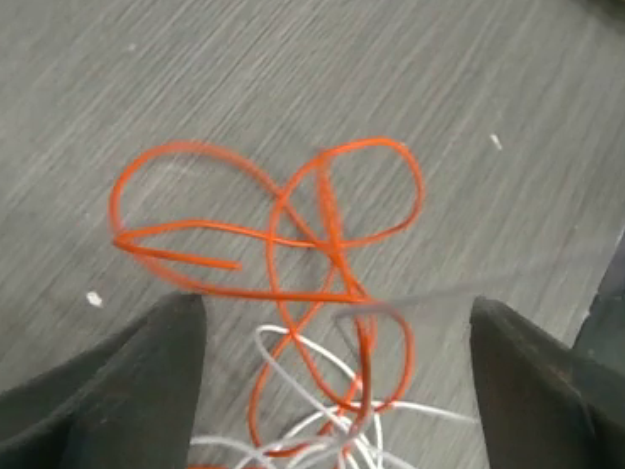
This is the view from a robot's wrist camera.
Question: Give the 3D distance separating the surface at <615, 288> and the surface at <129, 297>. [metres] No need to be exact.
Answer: It's about 0.24 metres.

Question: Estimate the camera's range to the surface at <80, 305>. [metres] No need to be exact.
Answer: I'd say 0.20 metres.

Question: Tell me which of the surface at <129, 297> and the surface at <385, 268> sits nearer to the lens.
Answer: The surface at <129, 297> is closer.

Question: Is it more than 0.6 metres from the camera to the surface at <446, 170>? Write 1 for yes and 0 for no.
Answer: 0

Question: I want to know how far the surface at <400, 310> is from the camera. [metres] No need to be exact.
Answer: It's about 0.26 metres away.

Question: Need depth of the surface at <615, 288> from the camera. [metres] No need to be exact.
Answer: That's 0.33 metres.

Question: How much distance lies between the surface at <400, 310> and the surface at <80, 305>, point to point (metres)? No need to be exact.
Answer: Approximately 0.12 metres.

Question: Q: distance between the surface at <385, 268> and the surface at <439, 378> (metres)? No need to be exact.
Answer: 0.05 metres or so.

